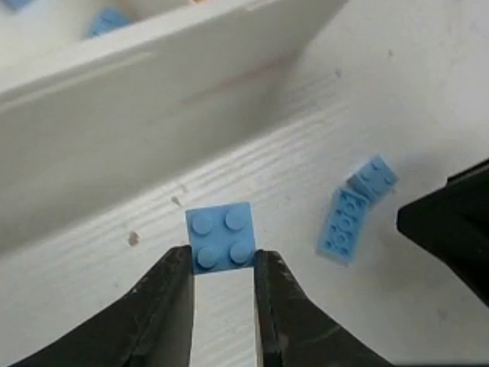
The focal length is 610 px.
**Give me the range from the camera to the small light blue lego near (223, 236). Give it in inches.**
5.8 inches

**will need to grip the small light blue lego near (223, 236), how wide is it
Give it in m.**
0.016 metres

